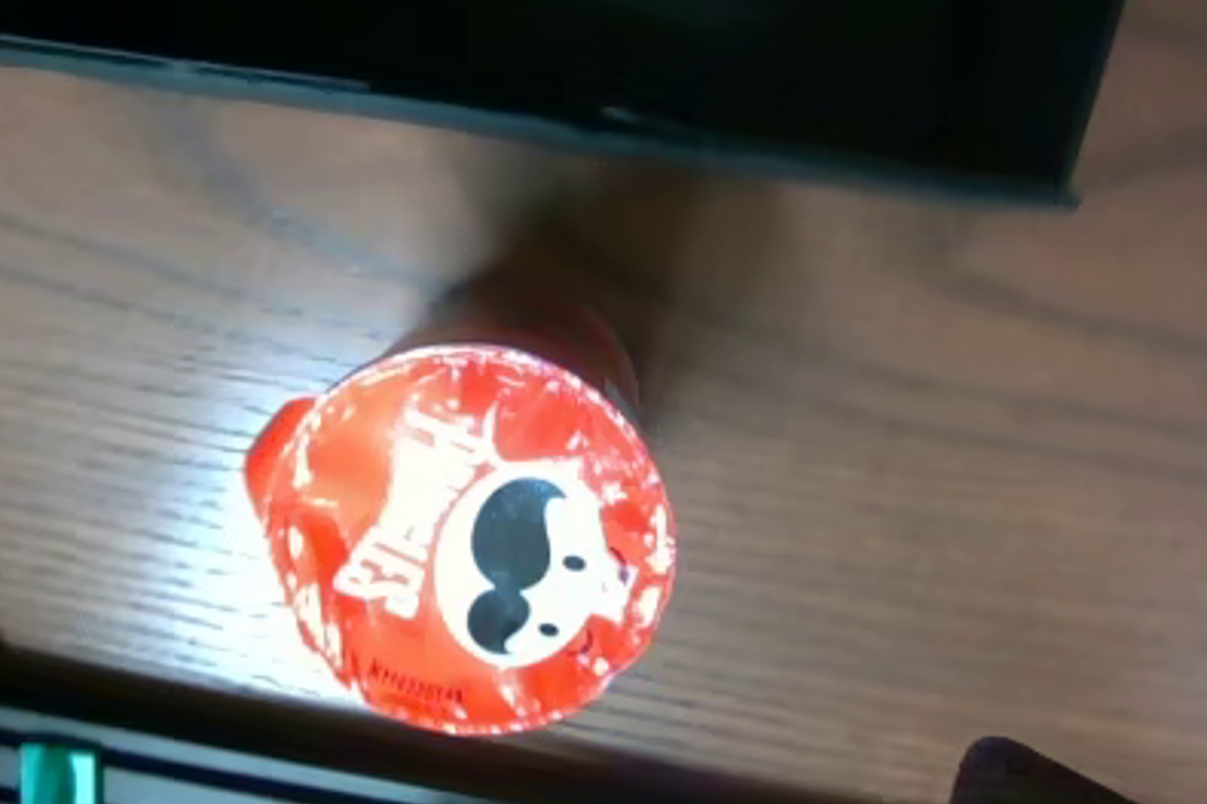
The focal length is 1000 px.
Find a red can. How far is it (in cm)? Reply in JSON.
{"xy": [456, 490], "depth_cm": 16.9}
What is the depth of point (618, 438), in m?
0.160
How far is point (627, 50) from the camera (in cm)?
23.4
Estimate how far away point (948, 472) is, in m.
0.254
